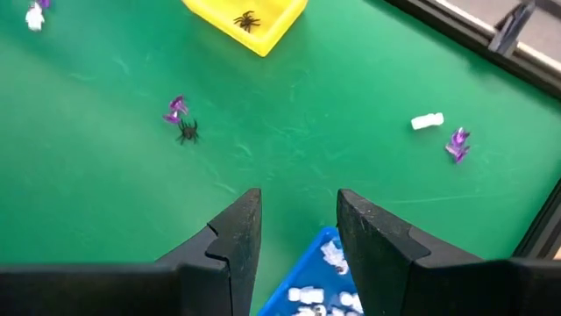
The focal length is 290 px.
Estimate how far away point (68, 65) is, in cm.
37.4
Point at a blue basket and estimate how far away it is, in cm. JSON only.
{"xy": [314, 273], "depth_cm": 29.6}
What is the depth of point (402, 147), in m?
0.32
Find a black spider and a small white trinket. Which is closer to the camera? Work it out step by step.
Black spider: pixel (246, 21), depth ≈ 36.2 cm
Small white trinket: pixel (431, 119), depth ≈ 31.4 cm
Compare the depths: 31.4 < 36.2
Closer: small white trinket
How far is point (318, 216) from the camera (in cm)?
31.4
